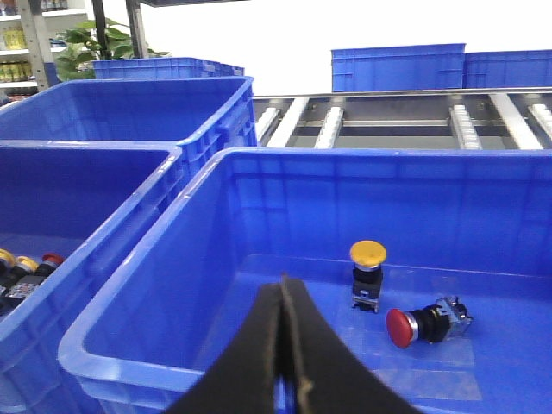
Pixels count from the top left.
Which is nearer to us in this shot, the yellow button near (368, 254) or the blue box near (432, 66)?
The yellow button
Quick check: the yellow button near (368, 254) wider than 9 cm?
Nope
What's the camera depth reading for the metal bar near (520, 131)?
84.7 cm
